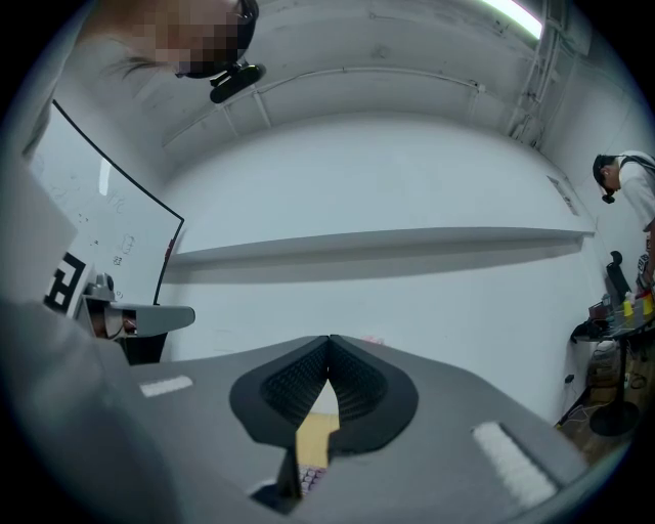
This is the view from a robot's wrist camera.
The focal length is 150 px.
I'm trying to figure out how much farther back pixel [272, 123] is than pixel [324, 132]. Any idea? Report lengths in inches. 10.2 inches.
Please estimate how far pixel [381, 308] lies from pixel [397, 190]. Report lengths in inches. 22.2 inches.
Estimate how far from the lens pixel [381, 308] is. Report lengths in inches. 24.8 inches.
